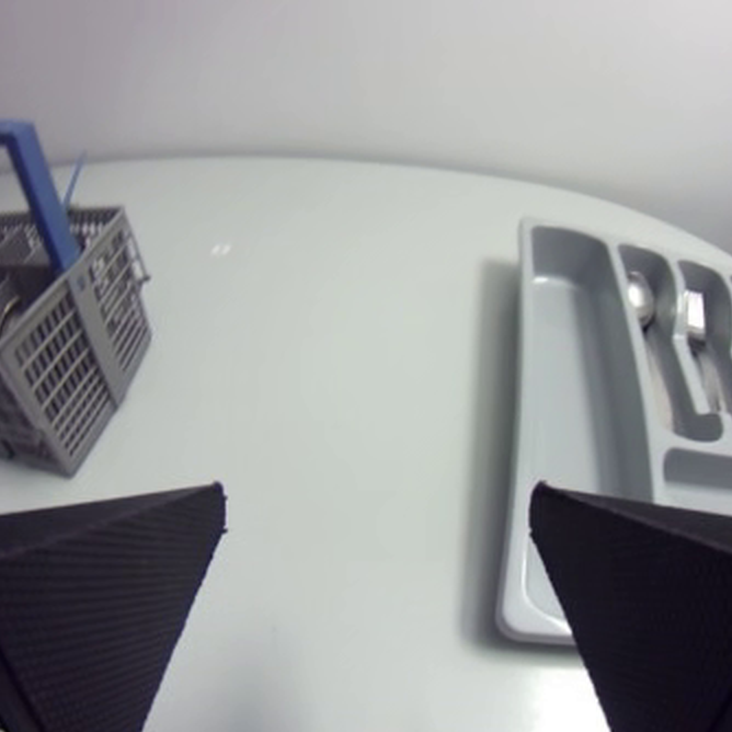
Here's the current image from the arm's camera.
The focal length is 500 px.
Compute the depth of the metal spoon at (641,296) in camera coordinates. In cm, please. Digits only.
41.8
